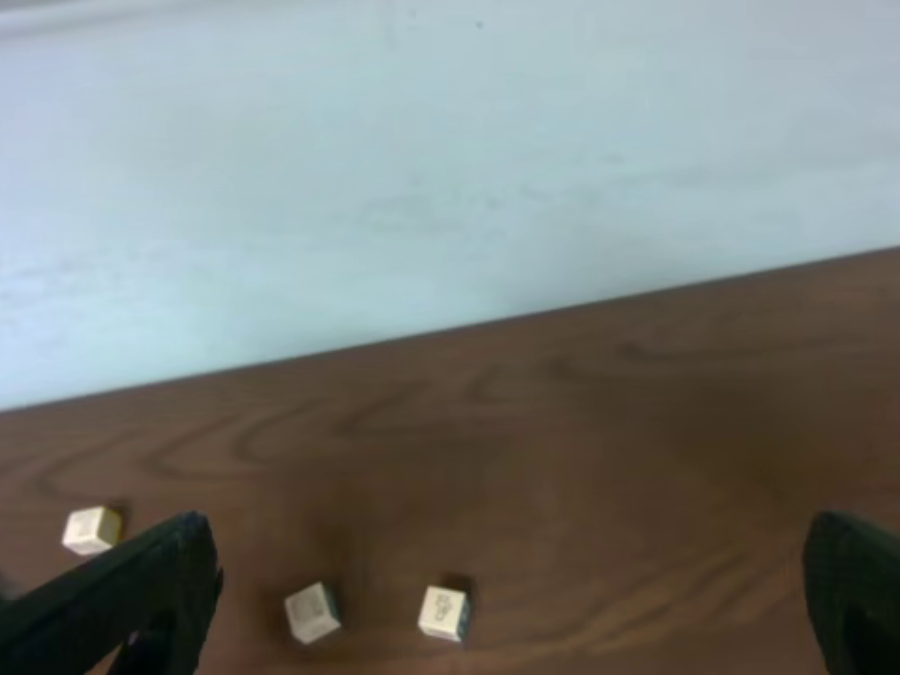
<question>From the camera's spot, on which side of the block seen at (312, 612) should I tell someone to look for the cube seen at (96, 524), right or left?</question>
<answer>Left.</answer>
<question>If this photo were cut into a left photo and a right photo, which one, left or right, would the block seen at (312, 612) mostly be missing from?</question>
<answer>Right.</answer>
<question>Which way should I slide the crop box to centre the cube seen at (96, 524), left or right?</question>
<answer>Left.</answer>
